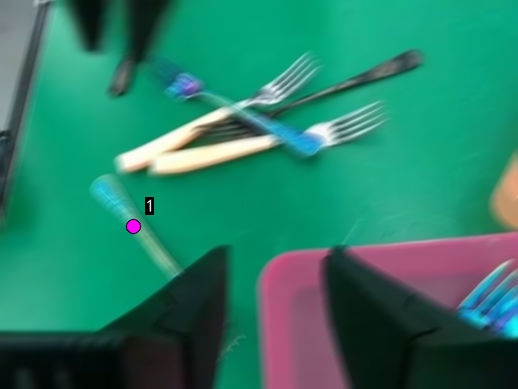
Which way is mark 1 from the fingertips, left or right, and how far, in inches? 4.2 to the left
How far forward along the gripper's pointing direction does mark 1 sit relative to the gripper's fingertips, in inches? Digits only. 7.5
